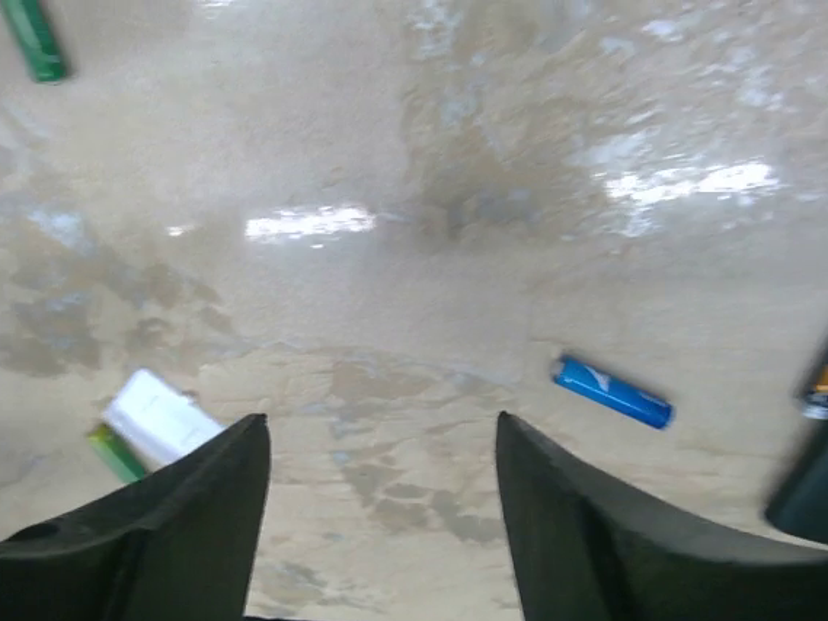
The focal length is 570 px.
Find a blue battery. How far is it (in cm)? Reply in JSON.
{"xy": [572, 374], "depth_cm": 20.0}
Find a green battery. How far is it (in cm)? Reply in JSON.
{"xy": [29, 28], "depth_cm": 17.1}
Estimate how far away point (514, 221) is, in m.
0.180
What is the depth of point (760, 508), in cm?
22.0
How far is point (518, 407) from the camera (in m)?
0.218
